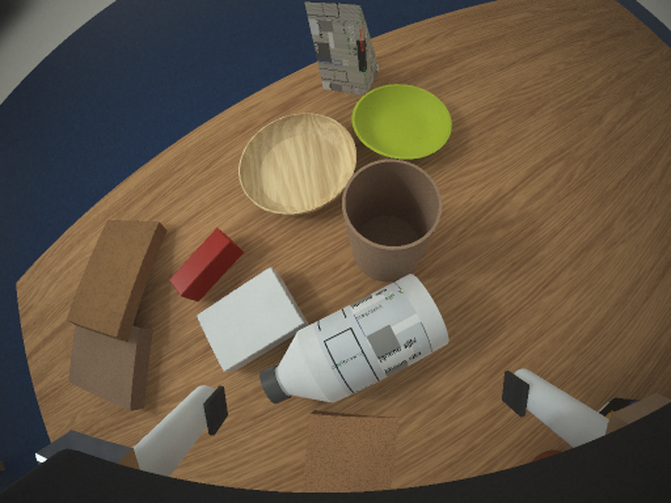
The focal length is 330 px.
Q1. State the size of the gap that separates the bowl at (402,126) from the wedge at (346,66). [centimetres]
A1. 1.2

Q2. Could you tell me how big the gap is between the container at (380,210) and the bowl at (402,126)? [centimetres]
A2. 5.3

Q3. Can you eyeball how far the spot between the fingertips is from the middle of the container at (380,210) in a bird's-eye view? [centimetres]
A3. 11.6

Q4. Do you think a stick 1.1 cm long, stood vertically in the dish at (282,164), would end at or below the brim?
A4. yes

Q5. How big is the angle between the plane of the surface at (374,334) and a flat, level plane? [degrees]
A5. 2

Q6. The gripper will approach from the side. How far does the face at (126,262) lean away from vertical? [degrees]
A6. 78

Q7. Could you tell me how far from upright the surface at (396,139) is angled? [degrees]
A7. 90

